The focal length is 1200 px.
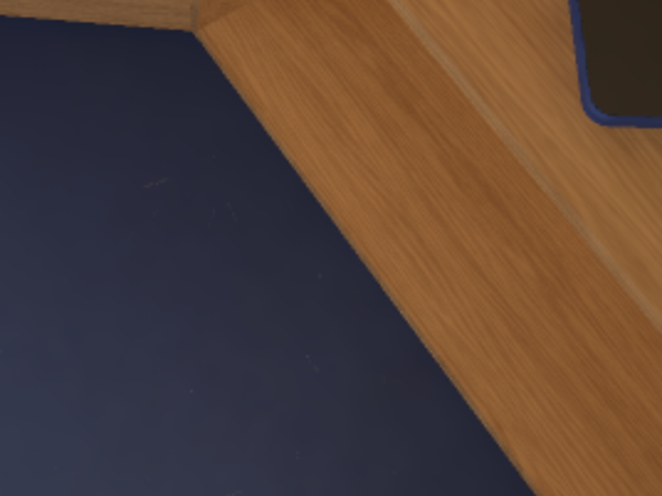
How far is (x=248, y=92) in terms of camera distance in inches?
29.82

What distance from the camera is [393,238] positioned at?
0.736 metres

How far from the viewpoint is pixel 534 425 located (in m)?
0.707

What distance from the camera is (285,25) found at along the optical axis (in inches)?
30.62

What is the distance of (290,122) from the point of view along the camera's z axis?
75.4 cm

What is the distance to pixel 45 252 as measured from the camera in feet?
2.343

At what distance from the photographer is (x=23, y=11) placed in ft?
2.483
